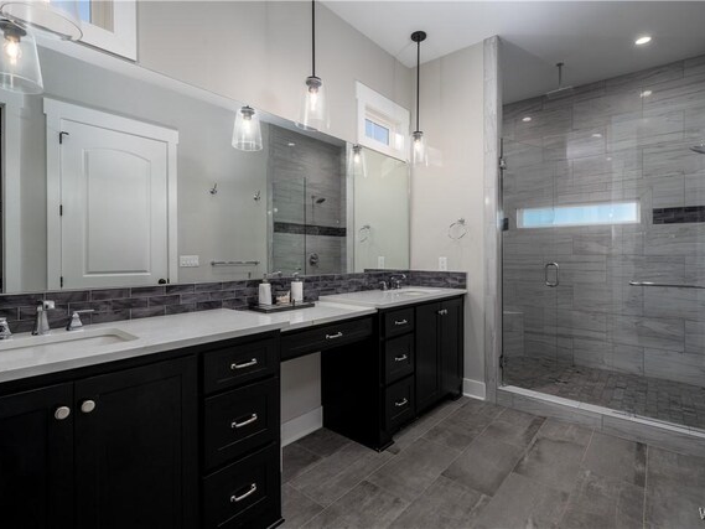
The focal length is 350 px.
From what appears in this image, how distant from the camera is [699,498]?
167 centimetres

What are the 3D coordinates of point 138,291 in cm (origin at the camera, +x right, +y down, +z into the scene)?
(-99, 13, 164)

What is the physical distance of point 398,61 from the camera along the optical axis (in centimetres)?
327

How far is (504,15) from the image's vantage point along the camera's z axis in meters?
2.56

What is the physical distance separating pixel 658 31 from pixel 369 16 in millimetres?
2255

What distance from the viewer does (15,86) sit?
51.7 inches

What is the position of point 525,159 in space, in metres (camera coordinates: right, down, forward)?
(1.71, -1.04, 3.40)

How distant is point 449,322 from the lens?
2765 mm

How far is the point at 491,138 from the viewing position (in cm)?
285

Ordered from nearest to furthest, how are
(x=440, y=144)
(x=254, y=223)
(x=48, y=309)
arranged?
(x=48, y=309) < (x=254, y=223) < (x=440, y=144)

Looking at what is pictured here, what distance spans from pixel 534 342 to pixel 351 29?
3.48 meters

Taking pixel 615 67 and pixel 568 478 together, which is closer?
pixel 568 478

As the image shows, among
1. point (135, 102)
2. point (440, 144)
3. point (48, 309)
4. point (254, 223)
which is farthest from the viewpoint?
point (440, 144)

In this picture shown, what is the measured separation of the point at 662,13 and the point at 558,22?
2.24ft

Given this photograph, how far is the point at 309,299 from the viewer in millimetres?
2461

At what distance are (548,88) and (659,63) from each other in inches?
35.7

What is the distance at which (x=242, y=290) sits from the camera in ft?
6.72

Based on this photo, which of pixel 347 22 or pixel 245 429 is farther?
pixel 347 22

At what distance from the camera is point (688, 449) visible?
205 cm

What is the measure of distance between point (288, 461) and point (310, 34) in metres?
2.79

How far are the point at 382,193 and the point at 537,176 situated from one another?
5.59 feet

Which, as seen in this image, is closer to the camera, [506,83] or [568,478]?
[568,478]

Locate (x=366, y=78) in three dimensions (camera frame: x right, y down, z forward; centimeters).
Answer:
(12, -156, 293)
